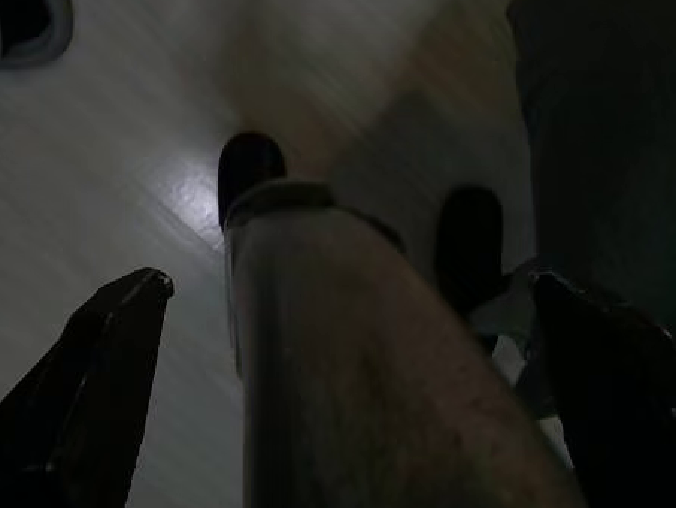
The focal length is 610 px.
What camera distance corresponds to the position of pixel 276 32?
559mm

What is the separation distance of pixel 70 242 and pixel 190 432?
22.6 centimetres

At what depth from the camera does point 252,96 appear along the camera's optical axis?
0.568 meters

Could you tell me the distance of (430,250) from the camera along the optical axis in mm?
629

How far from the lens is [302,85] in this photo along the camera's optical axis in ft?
1.882

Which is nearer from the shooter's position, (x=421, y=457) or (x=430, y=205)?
(x=421, y=457)

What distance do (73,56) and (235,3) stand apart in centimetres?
15.4

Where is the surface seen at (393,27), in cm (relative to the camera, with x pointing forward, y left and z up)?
(57.7, -5.2, 21.6)

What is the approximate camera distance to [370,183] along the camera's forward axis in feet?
1.985

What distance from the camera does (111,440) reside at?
0.081m

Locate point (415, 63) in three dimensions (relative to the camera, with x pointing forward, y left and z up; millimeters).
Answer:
(588, -75, 185)

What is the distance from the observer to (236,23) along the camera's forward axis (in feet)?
1.805

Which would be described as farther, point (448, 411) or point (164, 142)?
point (164, 142)

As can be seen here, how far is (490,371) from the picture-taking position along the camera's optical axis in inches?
5.59

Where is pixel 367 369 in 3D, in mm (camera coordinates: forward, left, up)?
(135, -6, -25)

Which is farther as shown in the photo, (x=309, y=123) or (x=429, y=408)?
(x=309, y=123)

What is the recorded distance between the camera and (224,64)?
55.7 cm

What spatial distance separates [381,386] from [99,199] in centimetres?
49.9

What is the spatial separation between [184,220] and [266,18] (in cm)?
20.5

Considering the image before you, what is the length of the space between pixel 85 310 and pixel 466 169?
564mm

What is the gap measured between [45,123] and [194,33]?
16.0 cm
